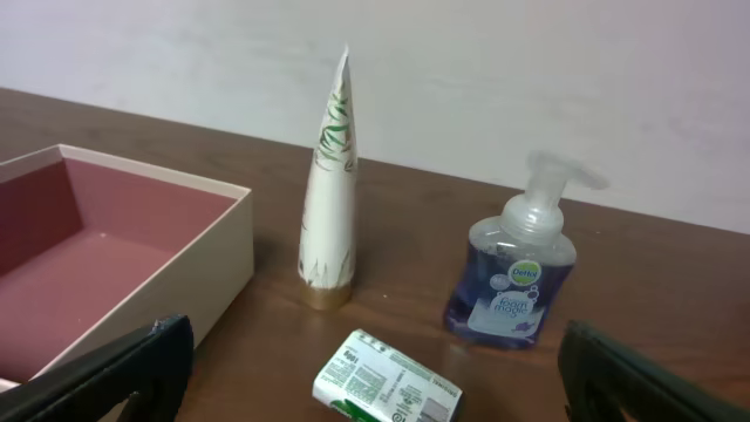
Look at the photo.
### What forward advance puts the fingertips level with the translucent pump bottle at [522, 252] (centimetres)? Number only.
16.0

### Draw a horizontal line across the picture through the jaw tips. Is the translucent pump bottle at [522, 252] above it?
yes

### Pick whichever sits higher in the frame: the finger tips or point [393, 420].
the finger tips

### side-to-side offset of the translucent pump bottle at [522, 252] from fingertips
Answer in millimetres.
right: 105

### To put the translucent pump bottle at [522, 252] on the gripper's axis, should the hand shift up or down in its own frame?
down

